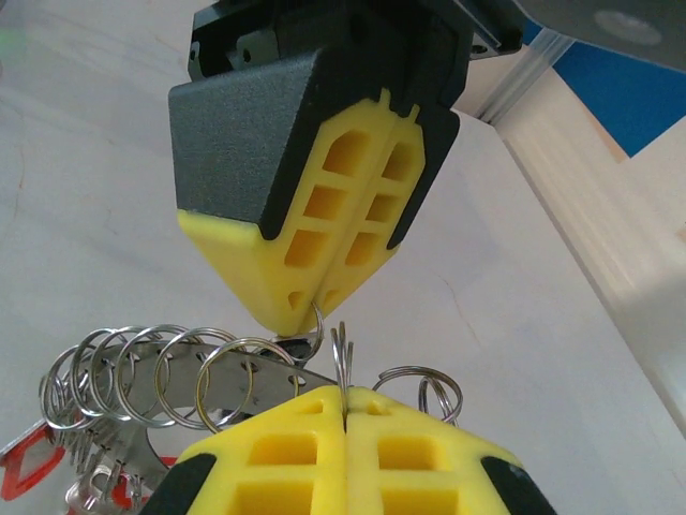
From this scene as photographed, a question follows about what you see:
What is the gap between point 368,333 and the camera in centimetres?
33.0

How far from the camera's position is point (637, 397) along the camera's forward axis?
471 mm

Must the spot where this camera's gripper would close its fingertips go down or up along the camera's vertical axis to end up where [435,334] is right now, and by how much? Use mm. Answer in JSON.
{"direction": "down", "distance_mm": 33}

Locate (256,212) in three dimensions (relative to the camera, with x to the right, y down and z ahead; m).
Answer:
(-0.017, -0.009, 0.085)

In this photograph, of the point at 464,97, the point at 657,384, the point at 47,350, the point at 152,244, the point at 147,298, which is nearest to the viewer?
the point at 47,350

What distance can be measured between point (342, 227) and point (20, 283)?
21.8 centimetres

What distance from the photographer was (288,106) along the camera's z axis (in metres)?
0.08

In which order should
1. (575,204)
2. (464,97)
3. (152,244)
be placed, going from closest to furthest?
(152,244), (575,204), (464,97)

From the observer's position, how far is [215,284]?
289 millimetres

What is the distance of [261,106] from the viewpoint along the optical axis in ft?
0.27

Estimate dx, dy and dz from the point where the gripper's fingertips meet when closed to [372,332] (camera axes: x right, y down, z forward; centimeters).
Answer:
(2.4, 2.5, 24.0)

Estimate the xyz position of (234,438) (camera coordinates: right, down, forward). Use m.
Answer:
(-0.018, 0.030, 0.069)

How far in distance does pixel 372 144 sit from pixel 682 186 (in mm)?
635

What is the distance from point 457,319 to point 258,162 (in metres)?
0.34

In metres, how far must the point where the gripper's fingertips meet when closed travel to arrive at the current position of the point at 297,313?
0.03

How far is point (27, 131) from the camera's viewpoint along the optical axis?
0.942 feet

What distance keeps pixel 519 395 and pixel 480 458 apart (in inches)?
13.89

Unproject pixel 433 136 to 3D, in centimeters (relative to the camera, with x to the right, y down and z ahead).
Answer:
(2.3, -3.0, 10.6)

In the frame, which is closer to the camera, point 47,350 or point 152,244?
point 47,350

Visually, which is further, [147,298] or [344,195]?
[147,298]

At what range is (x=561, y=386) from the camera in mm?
413

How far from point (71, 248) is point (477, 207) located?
0.46 m

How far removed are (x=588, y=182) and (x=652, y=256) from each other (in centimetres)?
15.2

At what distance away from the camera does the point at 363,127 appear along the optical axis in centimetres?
8.9

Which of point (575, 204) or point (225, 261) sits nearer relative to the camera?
point (225, 261)

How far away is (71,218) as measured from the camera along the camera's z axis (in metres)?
0.27

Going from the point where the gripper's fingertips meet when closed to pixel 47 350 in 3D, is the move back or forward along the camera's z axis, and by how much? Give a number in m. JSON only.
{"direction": "forward", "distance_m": 0.121}
